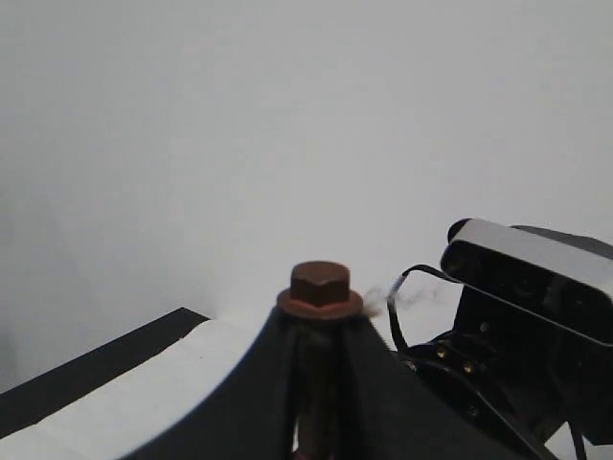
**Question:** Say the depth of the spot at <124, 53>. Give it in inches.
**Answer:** roughly 29.9 inches

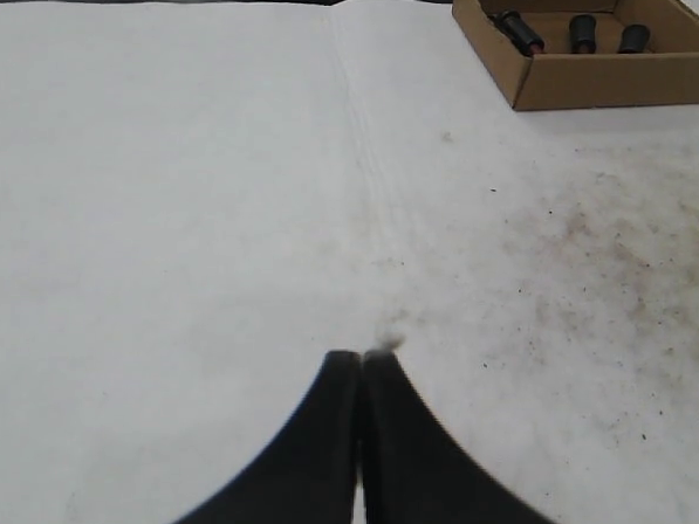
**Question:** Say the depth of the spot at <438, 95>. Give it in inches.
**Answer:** roughly 15.8 inches

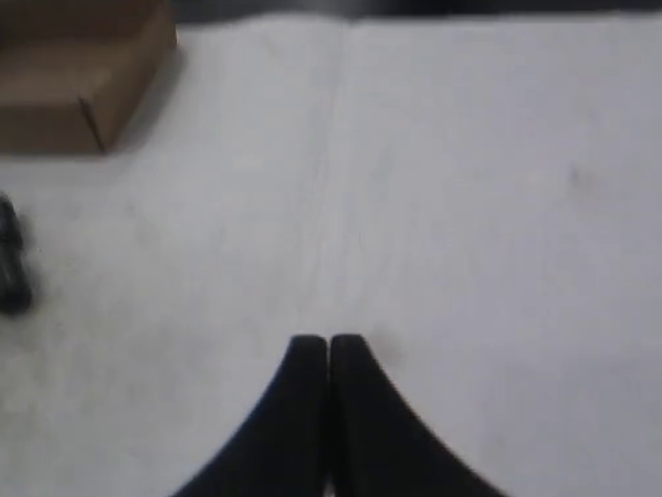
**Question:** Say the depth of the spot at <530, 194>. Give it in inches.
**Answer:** roughly 13.7 inches

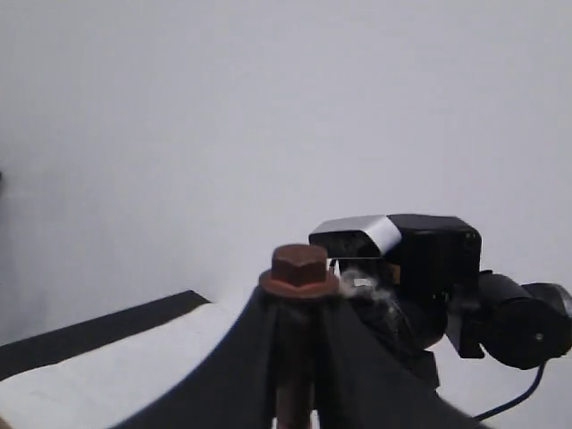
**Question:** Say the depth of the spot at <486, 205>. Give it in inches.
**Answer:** roughly 22.7 inches

